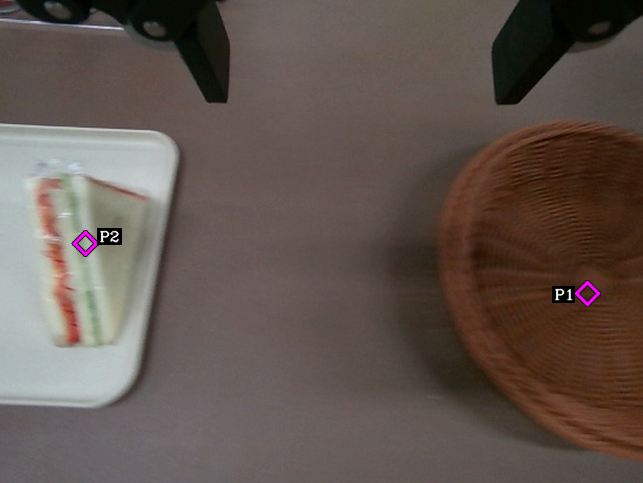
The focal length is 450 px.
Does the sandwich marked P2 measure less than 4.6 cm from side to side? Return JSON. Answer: {"result": false}
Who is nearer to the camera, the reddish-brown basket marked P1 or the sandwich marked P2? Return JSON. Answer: {"result": "sandwich"}
